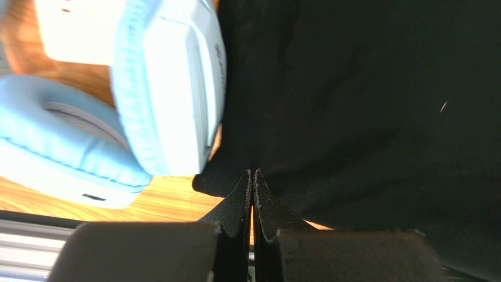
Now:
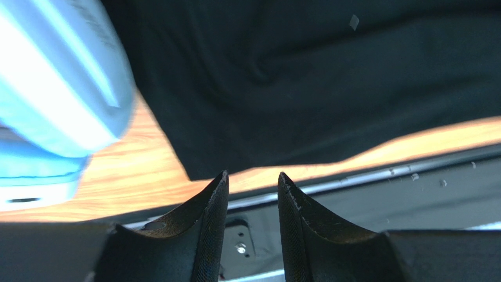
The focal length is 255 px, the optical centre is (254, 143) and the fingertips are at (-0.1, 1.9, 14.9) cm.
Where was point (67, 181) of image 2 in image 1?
[131, 192]
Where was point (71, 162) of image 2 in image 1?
[148, 178]
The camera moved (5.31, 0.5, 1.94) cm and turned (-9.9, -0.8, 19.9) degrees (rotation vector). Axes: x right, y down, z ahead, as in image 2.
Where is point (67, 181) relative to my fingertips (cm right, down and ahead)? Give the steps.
Match in image 1: (131, 192)
Lens distortion: small
Corrected for the turn = (131, 192) rotated by (9.9, 0.8, -19.9) degrees = (155, 185)
Disparity in x = 155 − 67 = 88 px
Pixels from centre = 155 − 254 = -99 px
Depth = (focal length × move right − pixels from centre × move ahead) / disparity = (255 × 5.31 − (-99) × 1.94) / 88 = (1354.05 − (-192.06)) / 88 = 1546.11 / 88 = 17.6 cm
Right of the camera ≈ -13.1 cm
Down from the camera ≈ 2.7 cm
Offset = (right, down, depth) − fingertips = (-13.1, 2.7, 17.6) − (-0.1, 1.9, 14.9) = (-13.0, 0.8, 2.7) cm
Would closing now pinch that exact spot? no
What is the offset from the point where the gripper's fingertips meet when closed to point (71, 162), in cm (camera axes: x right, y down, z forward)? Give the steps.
Match in image 1: (148, 178)
Lens distortion: small
Corrected for the turn = (148, 178) rotated by (9.9, 0.8, -19.9) degrees = (164, 167)
Disparity in x = 164 − 71 = 93 px
Pixels from centre = 164 − 254 = -90 px
Depth = (focal length × move right − pixels from centre × move ahead) / disparity = (255 × 5.31 − (-90) × 1.94) / 93 = (1354.05 − (-174.6)) / 93 = 1528.65 / 93 = 16.4 cm
Right of the camera = (x − centre x) × depth / focal length = (71 − 254) × 16.4 / 255 = -11.8 cm
Down from the camera = (y − centre y) × depth / focal length = (162 − 143) × 16.4 / 255 = 1.2 cm
Offset = (right, down, depth) − fingertips = (-11.8, 1.2, 16.4) − (-0.1, 1.9, 14.9) = (-11.7, -0.7, 1.5) cm
Would closing now pinch that exact spot? no
